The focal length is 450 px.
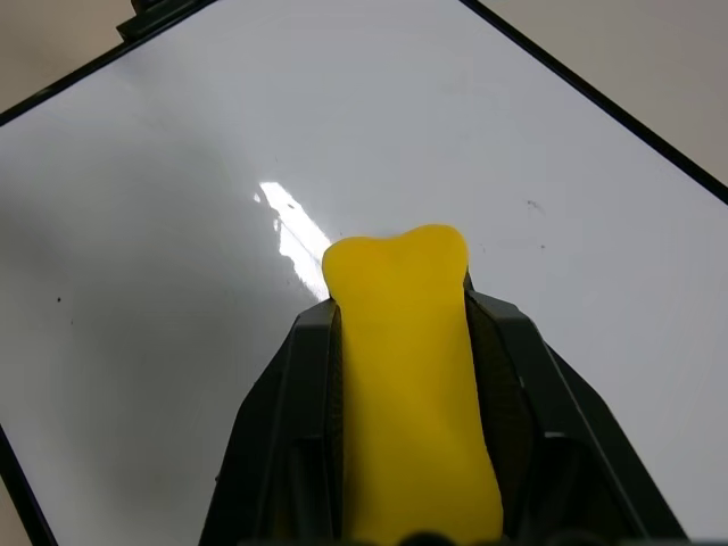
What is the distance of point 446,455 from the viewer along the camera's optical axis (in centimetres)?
7.9

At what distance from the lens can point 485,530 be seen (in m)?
0.073

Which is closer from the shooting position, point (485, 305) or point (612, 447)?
point (612, 447)

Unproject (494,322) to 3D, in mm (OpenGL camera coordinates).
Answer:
(24, -9, -78)

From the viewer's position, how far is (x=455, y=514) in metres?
0.074

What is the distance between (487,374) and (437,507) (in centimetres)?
2.4

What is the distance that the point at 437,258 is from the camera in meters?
0.098

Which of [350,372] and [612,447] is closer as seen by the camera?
[612,447]

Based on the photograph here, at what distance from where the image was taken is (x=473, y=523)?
7.3 cm

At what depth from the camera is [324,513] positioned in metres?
0.064

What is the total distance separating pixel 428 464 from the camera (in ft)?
0.259

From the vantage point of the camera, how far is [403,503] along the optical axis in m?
0.076

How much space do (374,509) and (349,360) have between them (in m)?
0.027

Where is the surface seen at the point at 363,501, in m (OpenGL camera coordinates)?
(0.001, -0.039, -0.076)

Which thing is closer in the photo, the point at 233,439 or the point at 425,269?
the point at 233,439

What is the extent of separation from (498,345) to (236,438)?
0.044 m

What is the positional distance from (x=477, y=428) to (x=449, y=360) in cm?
1.4

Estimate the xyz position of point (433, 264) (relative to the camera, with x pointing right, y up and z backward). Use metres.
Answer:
(0.016, 0.002, -0.097)

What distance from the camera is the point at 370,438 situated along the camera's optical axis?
0.082 metres

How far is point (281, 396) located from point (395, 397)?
0.028 metres

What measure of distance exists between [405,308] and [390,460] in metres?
0.029
